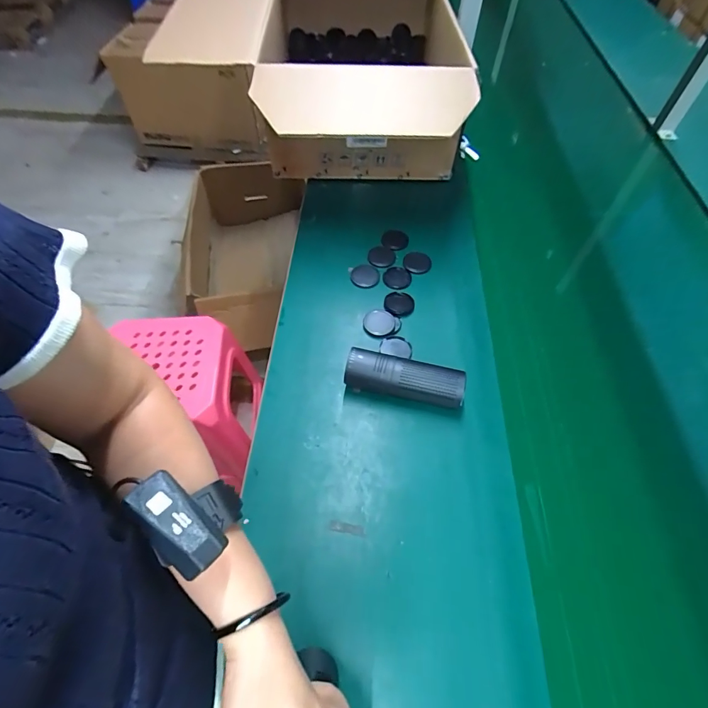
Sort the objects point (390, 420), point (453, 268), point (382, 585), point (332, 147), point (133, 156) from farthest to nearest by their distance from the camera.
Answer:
point (133, 156) > point (332, 147) > point (453, 268) > point (390, 420) > point (382, 585)

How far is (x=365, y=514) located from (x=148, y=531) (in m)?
0.290

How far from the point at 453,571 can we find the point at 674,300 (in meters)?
1.111

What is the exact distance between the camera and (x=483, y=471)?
1.672 ft

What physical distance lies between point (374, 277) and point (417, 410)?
0.268 meters

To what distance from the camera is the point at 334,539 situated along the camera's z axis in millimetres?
467

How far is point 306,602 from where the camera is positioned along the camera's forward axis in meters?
0.430

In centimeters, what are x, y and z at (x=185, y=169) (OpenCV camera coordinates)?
(-83.7, -91.5, 194.7)

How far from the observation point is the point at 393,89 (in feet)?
2.434

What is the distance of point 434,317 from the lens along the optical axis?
0.654 meters

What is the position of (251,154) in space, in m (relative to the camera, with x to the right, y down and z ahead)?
(-0.529, -1.030, 2.033)

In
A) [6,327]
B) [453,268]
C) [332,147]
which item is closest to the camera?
[6,327]

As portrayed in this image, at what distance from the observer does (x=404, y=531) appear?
47.7cm

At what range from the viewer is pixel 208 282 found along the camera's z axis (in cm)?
148.9

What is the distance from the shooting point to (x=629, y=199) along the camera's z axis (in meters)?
1.146

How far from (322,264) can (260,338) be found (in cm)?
55.4

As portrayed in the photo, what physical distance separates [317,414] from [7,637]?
431mm

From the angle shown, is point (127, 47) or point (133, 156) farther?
point (133, 156)

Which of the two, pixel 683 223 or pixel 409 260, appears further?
pixel 683 223

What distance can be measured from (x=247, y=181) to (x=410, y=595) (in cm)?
157.2

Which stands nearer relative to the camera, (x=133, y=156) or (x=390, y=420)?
(x=390, y=420)

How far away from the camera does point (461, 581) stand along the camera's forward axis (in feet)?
1.531

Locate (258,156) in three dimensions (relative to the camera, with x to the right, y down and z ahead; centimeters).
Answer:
(-49.5, -102.1, 202.8)
